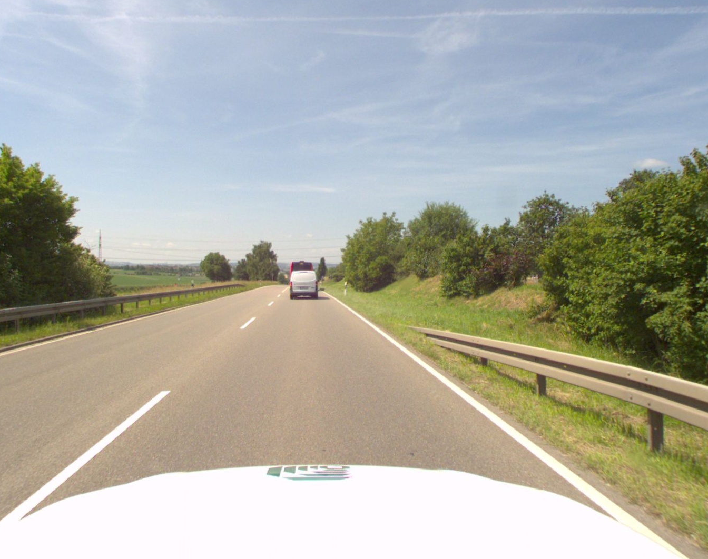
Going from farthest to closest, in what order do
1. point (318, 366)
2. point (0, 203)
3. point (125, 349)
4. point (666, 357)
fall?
1. point (0, 203)
2. point (125, 349)
3. point (666, 357)
4. point (318, 366)

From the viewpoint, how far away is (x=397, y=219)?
54139mm

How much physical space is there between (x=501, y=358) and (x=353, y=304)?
56.1ft

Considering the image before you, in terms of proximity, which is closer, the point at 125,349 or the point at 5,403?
the point at 5,403

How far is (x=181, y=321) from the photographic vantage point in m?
16.9

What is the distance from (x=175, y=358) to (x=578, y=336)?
9.71 meters

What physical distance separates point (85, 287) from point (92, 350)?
13134mm

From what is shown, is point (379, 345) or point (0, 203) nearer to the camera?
point (379, 345)

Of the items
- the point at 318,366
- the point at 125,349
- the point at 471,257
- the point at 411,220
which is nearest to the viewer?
the point at 318,366

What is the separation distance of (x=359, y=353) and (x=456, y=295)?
16104mm

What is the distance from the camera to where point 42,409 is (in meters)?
5.63

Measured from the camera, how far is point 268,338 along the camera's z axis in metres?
12.0

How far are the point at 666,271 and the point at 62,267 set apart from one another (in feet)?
68.9

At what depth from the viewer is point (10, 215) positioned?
54.9 ft

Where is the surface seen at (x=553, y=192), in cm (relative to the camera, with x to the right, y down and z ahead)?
(1810, -794, 4954)

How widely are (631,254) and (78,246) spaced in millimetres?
24160

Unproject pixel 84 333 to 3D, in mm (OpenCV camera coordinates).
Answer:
(-7477, 1489, 13347)

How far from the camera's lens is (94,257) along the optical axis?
25.0 metres

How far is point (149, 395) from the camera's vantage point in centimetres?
639

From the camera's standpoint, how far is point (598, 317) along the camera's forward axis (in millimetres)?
12371

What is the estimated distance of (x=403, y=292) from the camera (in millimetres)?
37074

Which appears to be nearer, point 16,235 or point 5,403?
point 5,403

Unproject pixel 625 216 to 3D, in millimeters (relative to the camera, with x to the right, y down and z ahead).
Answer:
(5408, -1268, 11001)
